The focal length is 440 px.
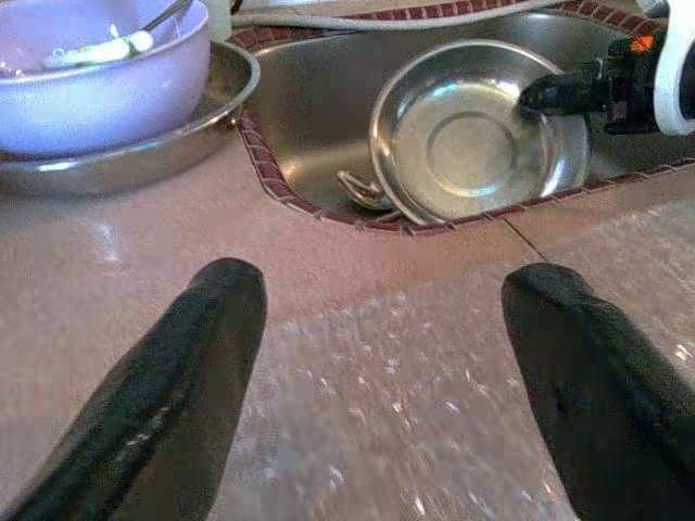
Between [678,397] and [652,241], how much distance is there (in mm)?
161

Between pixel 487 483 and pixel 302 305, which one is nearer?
pixel 487 483

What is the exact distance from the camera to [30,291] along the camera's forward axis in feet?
0.59

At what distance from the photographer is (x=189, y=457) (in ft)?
0.20

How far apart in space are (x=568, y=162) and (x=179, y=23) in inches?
11.09

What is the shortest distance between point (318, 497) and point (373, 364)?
0.149ft

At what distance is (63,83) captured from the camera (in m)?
0.18

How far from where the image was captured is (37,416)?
0.14 m

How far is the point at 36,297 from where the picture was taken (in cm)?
17.7

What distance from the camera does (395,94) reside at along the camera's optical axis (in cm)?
35.1

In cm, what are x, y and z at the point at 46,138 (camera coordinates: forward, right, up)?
(19.6, -13.7, 5.4)

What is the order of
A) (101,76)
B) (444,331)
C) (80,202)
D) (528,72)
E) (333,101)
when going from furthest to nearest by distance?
(333,101), (528,72), (80,202), (101,76), (444,331)

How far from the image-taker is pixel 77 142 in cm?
20.1

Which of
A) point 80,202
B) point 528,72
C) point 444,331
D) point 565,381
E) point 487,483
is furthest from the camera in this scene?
point 528,72

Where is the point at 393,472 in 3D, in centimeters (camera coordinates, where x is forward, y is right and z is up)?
(12.5, 1.2, -6.1)

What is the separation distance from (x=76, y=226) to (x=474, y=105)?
11.67 inches

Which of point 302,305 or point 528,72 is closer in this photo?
point 302,305

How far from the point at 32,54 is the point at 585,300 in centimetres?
31.3

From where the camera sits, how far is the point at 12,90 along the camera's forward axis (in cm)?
17.8

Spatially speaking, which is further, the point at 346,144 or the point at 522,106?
the point at 346,144

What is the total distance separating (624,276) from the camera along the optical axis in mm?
177

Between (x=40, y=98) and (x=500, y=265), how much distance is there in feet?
0.67

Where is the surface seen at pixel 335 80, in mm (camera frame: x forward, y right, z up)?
(467, -16, 190)
